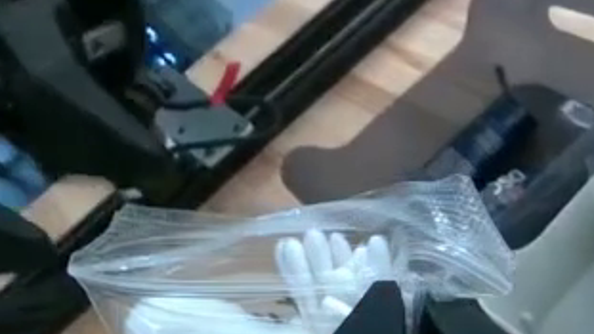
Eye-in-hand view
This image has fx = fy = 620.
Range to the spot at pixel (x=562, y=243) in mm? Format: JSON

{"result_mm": 294}

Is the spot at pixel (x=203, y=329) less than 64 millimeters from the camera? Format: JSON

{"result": false}

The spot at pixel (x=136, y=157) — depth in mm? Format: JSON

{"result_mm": 189}

